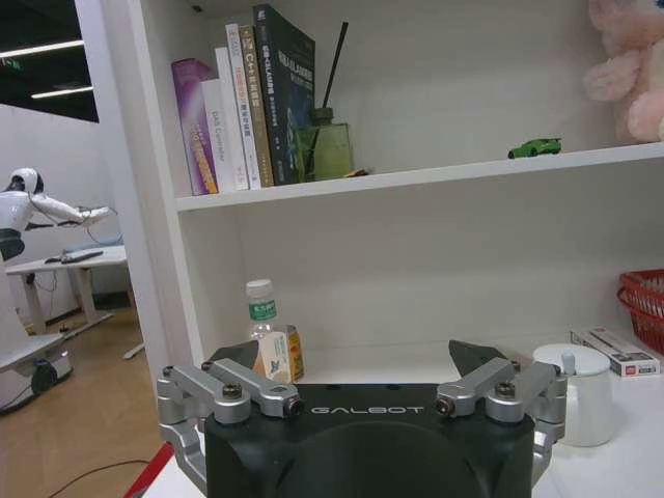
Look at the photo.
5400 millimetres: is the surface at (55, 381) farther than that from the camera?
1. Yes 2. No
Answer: 2
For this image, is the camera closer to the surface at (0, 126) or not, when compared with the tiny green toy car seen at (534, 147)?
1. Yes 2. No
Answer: 2
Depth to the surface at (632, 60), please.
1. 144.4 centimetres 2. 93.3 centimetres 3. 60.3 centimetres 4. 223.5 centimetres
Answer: 3
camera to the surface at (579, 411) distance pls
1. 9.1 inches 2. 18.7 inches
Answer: 2
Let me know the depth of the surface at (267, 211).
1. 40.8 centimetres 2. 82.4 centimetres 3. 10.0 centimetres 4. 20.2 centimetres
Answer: 2
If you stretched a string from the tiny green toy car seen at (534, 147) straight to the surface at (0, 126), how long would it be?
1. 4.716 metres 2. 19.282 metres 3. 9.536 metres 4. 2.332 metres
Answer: 1
